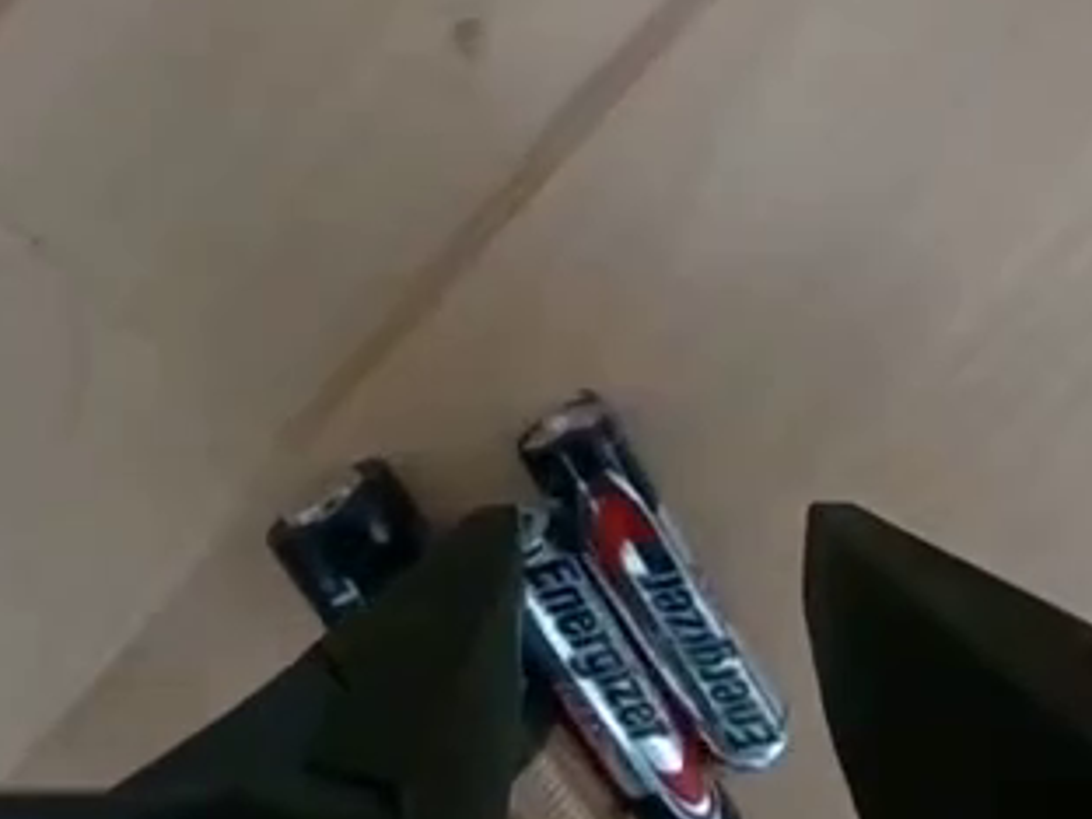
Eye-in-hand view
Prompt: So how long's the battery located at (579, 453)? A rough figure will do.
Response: 0.04 m

